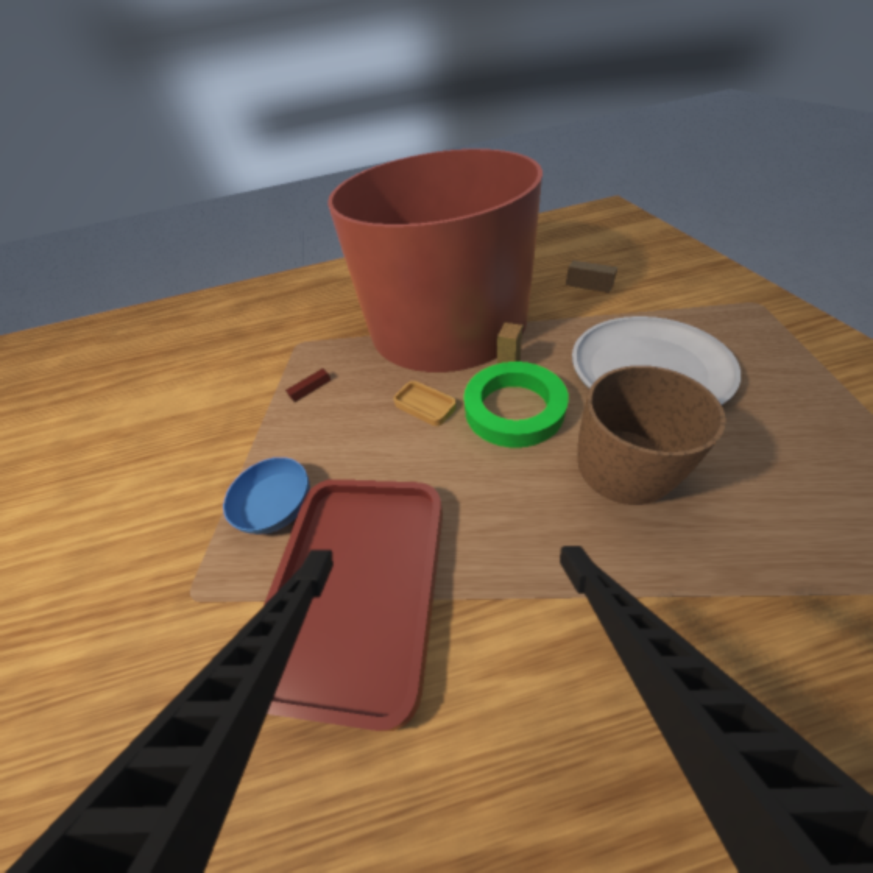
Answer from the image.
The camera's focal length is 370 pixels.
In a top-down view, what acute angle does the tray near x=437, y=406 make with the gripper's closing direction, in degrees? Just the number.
38

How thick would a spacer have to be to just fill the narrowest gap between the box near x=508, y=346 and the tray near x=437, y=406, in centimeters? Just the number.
7.7

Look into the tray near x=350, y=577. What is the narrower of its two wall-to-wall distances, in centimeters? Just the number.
12.1

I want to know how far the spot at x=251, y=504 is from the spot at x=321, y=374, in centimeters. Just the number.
19.1

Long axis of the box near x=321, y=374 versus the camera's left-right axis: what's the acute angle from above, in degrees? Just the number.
41

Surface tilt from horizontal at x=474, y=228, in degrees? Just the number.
90

